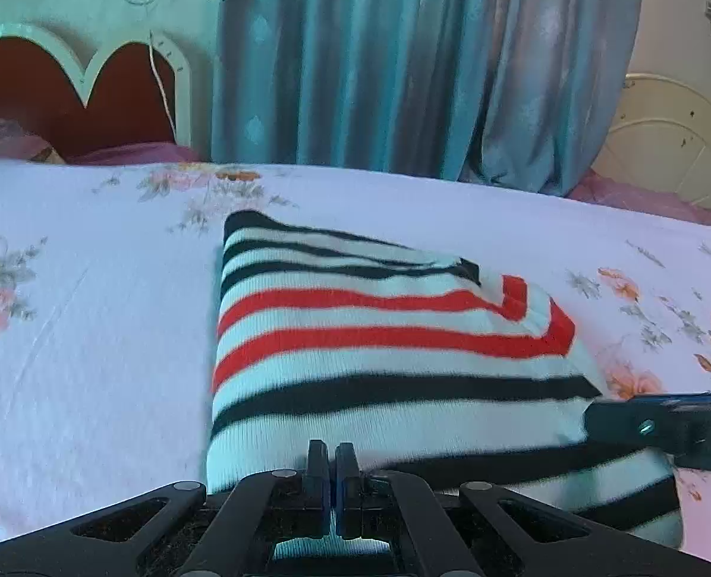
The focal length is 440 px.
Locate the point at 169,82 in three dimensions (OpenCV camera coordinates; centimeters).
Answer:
(-61.6, -72.8, 132.0)

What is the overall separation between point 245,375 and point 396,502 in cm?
11.4

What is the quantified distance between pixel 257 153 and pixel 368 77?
466 millimetres

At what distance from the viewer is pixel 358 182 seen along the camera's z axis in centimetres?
52.1

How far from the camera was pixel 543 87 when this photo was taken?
1407mm

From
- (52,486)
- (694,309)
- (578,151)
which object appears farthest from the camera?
(578,151)

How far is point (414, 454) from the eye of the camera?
6.18 inches

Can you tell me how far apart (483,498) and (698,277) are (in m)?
0.604

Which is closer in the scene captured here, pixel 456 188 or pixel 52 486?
pixel 52 486

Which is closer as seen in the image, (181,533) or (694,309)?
(181,533)

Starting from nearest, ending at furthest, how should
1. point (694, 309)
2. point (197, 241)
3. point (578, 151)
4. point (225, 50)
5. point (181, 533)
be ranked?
point (181, 533), point (197, 241), point (694, 309), point (225, 50), point (578, 151)

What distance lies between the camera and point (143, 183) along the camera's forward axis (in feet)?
1.436

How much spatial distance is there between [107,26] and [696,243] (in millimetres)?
1758

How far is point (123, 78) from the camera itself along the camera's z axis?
1.273 metres

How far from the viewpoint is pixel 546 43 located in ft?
4.369

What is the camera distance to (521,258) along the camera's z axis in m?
0.424

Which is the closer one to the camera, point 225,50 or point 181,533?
point 181,533

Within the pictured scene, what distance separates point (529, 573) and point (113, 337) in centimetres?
26.9

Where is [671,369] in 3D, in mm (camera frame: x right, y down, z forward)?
(273, 59, 308)

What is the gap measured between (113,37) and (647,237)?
1.632 m

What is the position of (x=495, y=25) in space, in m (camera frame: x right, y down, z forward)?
(0.493, -0.934, 1.309)

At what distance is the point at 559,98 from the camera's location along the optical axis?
4.766ft

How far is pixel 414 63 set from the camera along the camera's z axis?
1.394 metres
